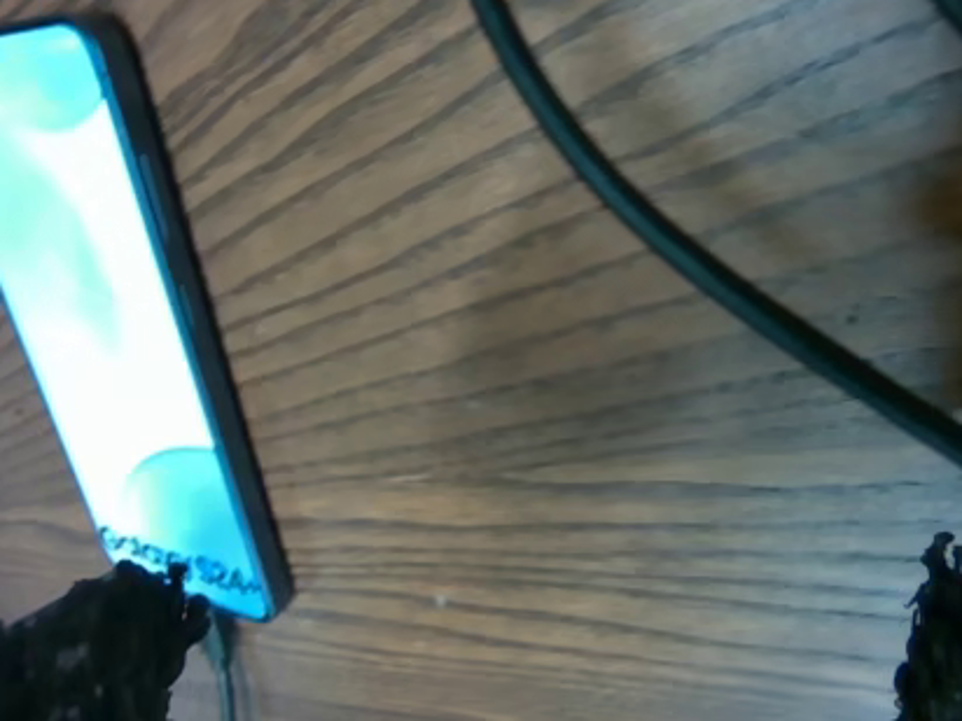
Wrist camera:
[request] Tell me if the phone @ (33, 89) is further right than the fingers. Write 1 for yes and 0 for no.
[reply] 0
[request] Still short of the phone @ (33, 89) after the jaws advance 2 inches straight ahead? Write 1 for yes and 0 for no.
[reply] 1
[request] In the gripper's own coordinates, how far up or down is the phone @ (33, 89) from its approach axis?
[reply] Offset is 2.0 inches up.
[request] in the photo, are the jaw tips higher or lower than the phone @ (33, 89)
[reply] In the photo, the jaw tips appear lower than the phone @ (33, 89).
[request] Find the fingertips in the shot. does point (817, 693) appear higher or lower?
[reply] Point (817, 693) is lower in the shot.
